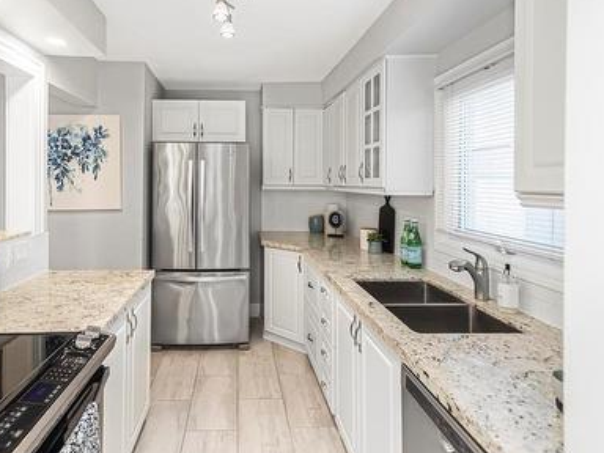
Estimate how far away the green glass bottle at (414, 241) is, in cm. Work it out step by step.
Opposite edges: (415, 219), (415, 268)
True span: about 30.7 cm
Span in pixels = 268 - 219 = 49 px
Focal length: about 390 px
Distance from the camera = focal length * true span / span in pixels = 390 * 30.7 / 49 = 244.3 cm
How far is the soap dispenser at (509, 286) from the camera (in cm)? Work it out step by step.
Opposite edges: (508, 263), (507, 309)
True span: about 19.5 cm
Span in pixels = sqrt((508 - 507)^2 + (309 - 263)^2) = 46 px
Distance from the camera = focal length * true span / span in pixels = 390 * 19.5 / 46 = 165.3 cm
